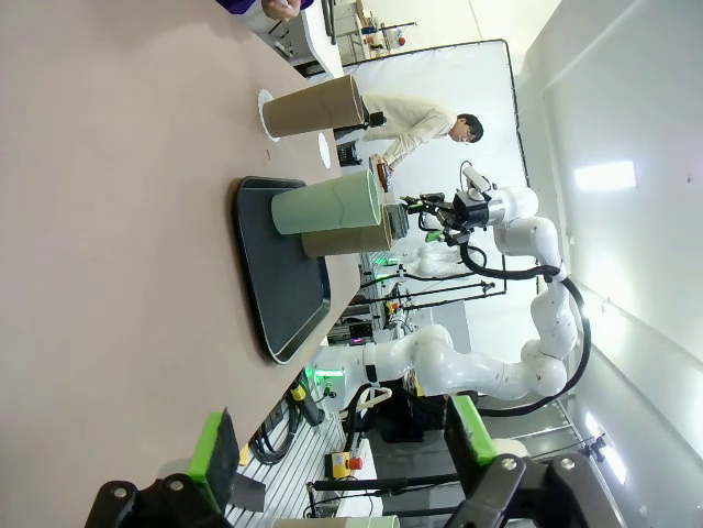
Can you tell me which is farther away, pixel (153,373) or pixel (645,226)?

I'd go with pixel (645,226).

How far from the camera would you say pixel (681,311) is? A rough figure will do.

It's about 2138 millimeters away.

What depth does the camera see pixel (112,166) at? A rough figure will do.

I'd estimate 277 millimeters.

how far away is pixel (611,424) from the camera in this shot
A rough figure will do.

3063 millimeters or so.

